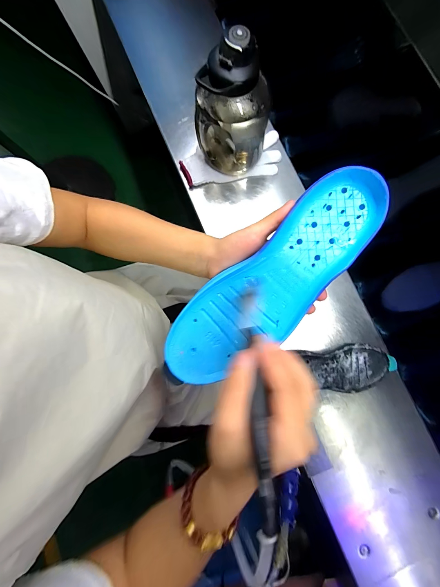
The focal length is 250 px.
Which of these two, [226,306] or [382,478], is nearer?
[226,306]

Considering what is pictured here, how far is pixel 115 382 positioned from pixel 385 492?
0.535 metres

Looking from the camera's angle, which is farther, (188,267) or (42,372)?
(188,267)

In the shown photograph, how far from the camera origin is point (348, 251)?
0.829ft

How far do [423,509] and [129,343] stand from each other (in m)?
0.606

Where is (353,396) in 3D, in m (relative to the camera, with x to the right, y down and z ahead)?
(0.260, 0.197, 0.483)

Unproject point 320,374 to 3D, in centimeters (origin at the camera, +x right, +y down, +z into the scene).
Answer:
(19.0, 14.8, 46.7)

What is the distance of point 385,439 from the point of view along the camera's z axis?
1.531ft

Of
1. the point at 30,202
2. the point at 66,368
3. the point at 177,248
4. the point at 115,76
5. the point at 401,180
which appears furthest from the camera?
the point at 115,76

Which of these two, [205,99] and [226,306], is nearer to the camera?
[226,306]

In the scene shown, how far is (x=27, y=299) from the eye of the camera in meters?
0.176

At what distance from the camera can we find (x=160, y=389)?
13.54 inches

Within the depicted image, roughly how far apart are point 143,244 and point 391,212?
539 millimetres

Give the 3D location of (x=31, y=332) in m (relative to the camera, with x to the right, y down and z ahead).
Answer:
(-0.119, 0.024, 0.172)

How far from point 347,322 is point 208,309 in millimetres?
343

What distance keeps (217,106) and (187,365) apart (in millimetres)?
416

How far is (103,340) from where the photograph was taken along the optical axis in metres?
0.239

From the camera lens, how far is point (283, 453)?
162mm

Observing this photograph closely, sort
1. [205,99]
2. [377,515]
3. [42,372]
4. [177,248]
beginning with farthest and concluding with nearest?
[377,515]
[205,99]
[177,248]
[42,372]

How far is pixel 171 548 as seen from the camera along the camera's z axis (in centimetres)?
24.9

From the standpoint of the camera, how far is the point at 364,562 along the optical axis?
17.74 inches

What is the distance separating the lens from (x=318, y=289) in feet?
0.860

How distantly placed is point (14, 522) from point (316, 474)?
46.9cm
